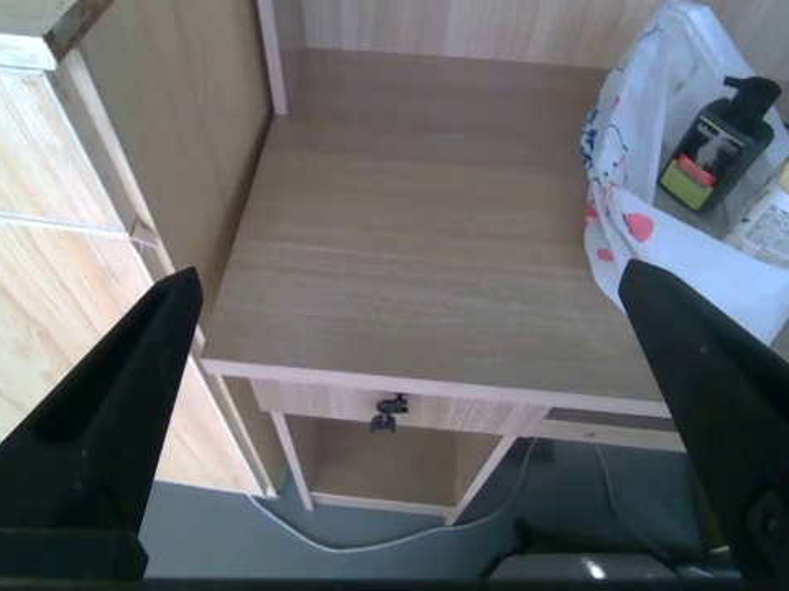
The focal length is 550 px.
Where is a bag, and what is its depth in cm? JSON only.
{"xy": [663, 82], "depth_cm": 52.3}
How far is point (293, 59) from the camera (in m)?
0.634
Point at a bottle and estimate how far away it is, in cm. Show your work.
Pixel: (729, 137)
Edges: (695, 117), (752, 162)
Apparent span = √((752 − 695)² + (162 − 117)²) = 73 px
Physical span ≈ 6.4 cm
Distance = focal length × physical span ÷ apparent span = 550 × 6.4 ÷ 73 = 48.2 cm
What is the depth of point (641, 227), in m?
0.452
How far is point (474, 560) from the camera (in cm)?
100.9
